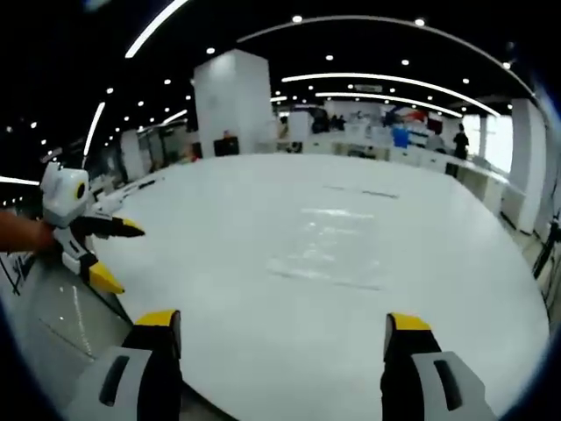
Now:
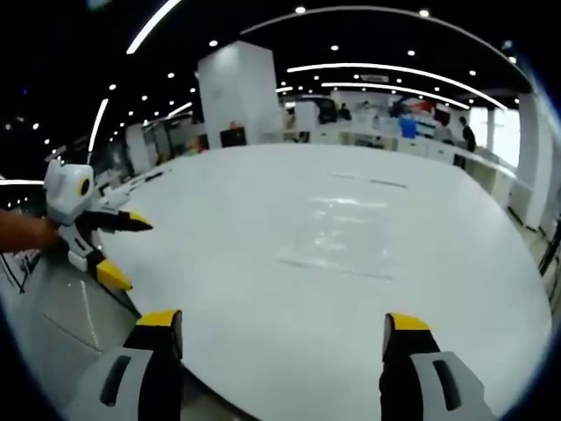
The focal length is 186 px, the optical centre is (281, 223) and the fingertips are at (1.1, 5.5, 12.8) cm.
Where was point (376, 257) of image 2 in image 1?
[367, 267]
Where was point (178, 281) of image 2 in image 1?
[170, 287]
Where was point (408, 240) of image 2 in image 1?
[399, 250]
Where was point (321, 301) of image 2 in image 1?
[312, 310]
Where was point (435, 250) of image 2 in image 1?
[426, 259]
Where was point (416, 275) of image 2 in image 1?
[407, 284]
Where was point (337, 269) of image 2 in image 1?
[328, 279]
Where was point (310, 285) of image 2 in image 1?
[301, 295]
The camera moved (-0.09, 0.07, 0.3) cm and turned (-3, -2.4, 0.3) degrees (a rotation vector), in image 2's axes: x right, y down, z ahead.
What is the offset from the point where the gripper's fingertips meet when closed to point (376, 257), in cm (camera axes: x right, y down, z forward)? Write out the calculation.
Match in image 1: (367, 267)
Lens distortion: too large to triangulate
Depth by eye ~ 24.5 cm
Right of the camera ~ 13.9 cm
Down from the camera ~ 5.0 cm
From the fingertips = (right, down, depth) - fingertips = (13.9, 5.0, 24.5) - (1.1, 5.5, 12.8) = (12.8, -0.5, 11.7) cm
Is that point where the fingertips would close? no
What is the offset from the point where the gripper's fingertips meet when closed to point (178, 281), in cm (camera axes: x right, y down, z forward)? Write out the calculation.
Match in image 1: (170, 287)
Lens distortion: too large to triangulate
Depth by eye ~ 24.0 cm
Right of the camera ~ -15.6 cm
Down from the camera ~ 8.7 cm
From the fingertips = (right, down, depth) - fingertips = (-15.6, 8.7, 24.0) - (1.1, 5.5, 12.8) = (-16.7, 3.2, 11.2) cm
Is that point where the fingertips would close? no
